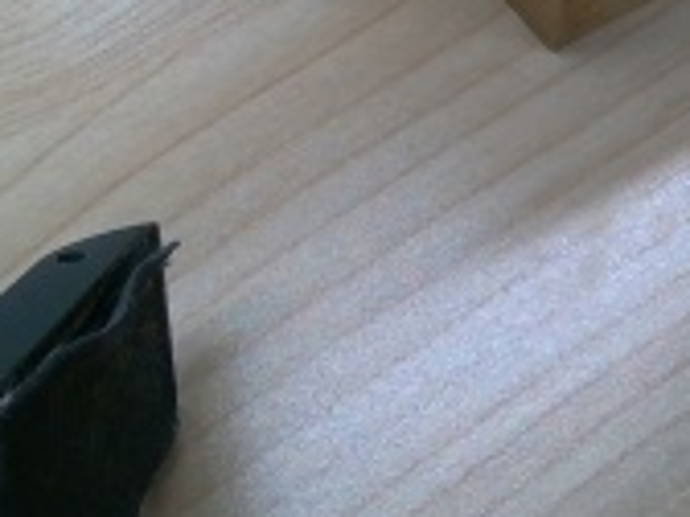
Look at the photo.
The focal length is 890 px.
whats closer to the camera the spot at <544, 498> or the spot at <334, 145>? The spot at <544, 498>.
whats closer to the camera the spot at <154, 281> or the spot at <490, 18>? The spot at <154, 281>.
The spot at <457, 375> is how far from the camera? 103 millimeters.
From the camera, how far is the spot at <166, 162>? 121 millimeters.
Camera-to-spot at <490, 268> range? 109 millimeters.
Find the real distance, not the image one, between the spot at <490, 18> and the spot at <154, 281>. 66 millimeters.
